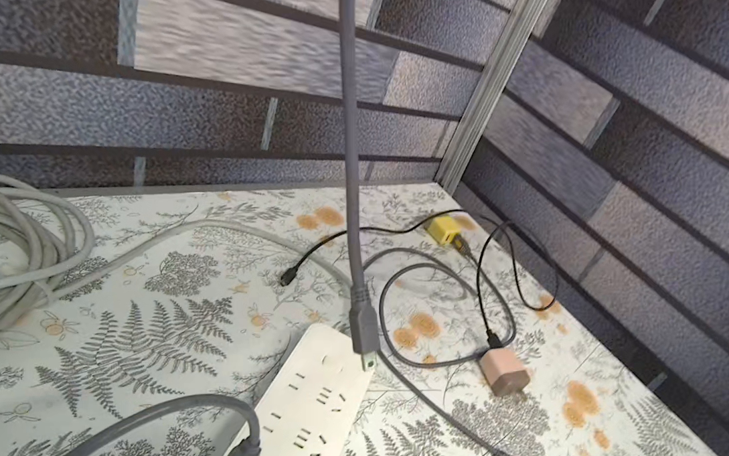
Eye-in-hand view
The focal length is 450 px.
A string stretched from the point at (x=570, y=405) to the point at (x=71, y=222) would measure 22.1 in.
The vector from the point at (x=664, y=384) to the point at (x=299, y=289) has a length of 22.4 in.
The point at (x=499, y=347) and the point at (x=396, y=72) are 16.6 in apart.
The depth of the point at (x=299, y=289) is 19.9 in.
The point at (x=71, y=222) sits 18.1 in from the camera.
From the look of it, the point at (x=396, y=72) is 28.1 in from the camera.
Depth-wise, of the point at (x=499, y=347) and the point at (x=582, y=300), the nearer is the point at (x=499, y=347).
From the viewpoint, the point at (x=664, y=384) is farther than the point at (x=570, y=405) by approximately 4.9 in.
